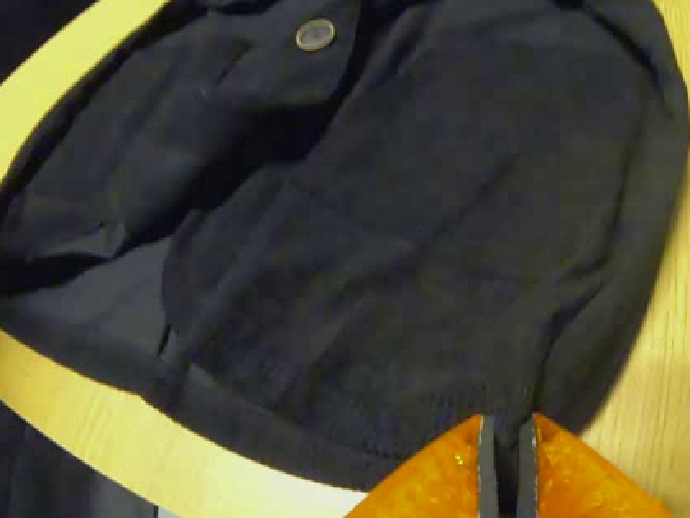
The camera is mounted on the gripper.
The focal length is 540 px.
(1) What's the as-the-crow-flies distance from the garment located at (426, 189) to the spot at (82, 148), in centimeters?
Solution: I get 20.5 cm.
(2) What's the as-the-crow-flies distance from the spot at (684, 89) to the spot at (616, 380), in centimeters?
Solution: I get 15.7 cm.
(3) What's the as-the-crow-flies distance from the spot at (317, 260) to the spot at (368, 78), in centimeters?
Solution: I get 11.4 cm.
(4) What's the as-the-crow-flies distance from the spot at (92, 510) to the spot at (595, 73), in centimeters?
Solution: I get 112.2 cm.
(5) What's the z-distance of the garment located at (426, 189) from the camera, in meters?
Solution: Roughly 0.200 m from the viewpoint.
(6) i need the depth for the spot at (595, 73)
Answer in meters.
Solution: It's 0.220 m away.
